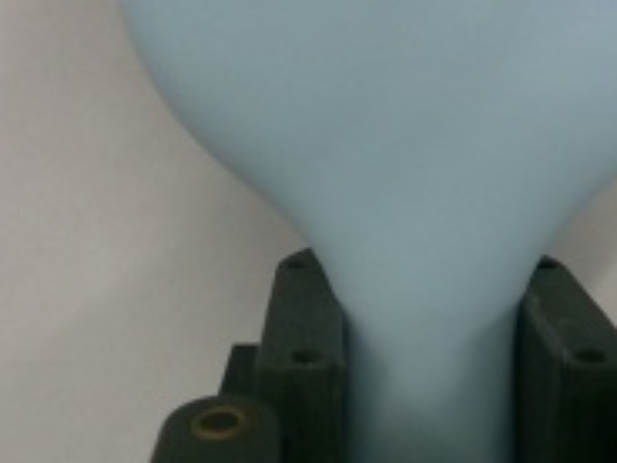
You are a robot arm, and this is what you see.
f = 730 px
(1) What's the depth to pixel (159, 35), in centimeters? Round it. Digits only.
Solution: 7
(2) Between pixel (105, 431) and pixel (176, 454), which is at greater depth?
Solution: pixel (105, 431)
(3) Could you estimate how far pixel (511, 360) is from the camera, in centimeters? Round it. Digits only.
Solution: 8
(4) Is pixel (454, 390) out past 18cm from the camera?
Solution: no
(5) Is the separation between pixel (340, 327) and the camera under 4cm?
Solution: no
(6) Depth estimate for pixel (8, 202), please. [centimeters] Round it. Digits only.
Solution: 14
